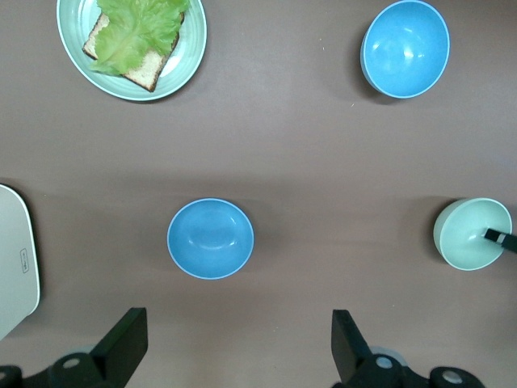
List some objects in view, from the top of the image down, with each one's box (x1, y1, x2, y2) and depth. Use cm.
blue bowl: [360, 0, 450, 99]; 49.3 cm
mint green plate: [57, 0, 207, 101]; 43.4 cm
green lettuce leaf: [90, 0, 189, 75]; 42.9 cm
bread slice: [82, 13, 179, 92]; 45.5 cm
white cutting board: [0, 184, 40, 340]; 46.8 cm
blue bowl: [167, 198, 254, 280]; 53.2 cm
mint green bowl: [434, 198, 512, 271]; 58.4 cm

